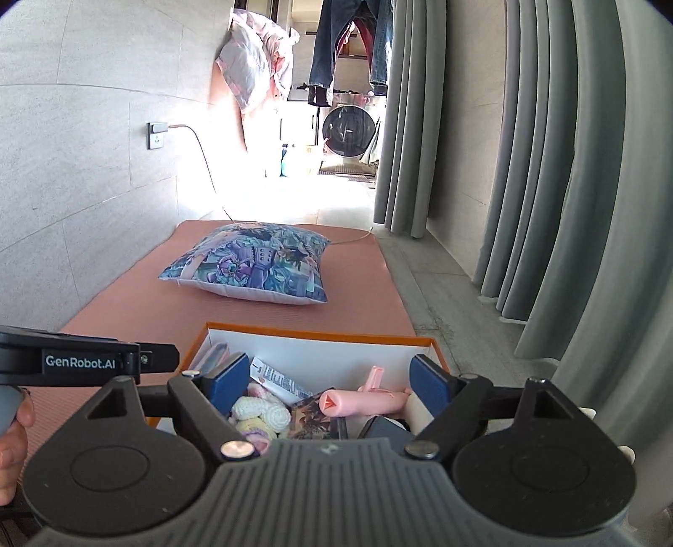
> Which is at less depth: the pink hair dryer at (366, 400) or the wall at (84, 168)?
pink hair dryer
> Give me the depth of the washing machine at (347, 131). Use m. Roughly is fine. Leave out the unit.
2.90
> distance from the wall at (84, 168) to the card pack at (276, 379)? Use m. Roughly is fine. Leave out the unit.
0.65
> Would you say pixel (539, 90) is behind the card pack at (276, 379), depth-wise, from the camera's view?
yes
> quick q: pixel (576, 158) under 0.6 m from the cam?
yes
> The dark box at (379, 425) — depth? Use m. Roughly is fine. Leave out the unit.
0.27
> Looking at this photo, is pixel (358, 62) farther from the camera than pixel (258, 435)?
yes
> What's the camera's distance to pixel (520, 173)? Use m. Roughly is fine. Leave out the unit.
0.60
